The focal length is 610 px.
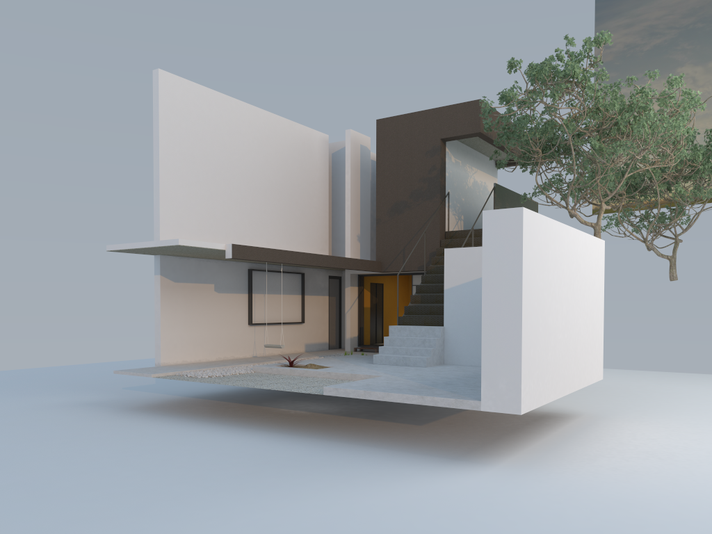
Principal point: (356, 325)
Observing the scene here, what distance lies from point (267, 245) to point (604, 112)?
304 inches

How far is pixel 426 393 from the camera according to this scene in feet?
25.8

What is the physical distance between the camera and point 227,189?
13489 millimetres

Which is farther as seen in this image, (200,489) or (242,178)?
(242,178)

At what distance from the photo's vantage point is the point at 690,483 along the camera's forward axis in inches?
257

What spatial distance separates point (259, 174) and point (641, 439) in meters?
9.88

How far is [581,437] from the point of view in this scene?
8.85m

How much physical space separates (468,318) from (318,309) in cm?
564

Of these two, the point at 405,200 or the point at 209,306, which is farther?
the point at 405,200

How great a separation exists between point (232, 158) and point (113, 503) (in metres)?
9.49

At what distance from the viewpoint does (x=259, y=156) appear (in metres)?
14.3

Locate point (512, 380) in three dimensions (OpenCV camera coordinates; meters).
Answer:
(1.80, 0.64, 7.05)

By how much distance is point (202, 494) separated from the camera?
613 cm

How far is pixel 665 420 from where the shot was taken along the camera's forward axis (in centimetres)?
1017

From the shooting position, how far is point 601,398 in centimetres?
1255

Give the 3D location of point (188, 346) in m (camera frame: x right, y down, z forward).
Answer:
(-3.45, 0.45, 12.68)

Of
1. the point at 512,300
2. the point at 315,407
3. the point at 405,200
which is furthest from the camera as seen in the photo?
the point at 405,200

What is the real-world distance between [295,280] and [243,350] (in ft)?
8.05

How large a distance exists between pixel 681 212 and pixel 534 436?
11.1 metres

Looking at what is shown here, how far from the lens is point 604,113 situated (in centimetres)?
1165

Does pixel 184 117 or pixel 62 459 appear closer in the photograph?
pixel 62 459

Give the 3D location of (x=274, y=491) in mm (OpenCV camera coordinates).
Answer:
(-821, 1684, 6220)

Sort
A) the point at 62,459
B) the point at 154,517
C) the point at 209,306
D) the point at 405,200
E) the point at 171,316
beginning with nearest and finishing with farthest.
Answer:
the point at 154,517, the point at 62,459, the point at 171,316, the point at 209,306, the point at 405,200
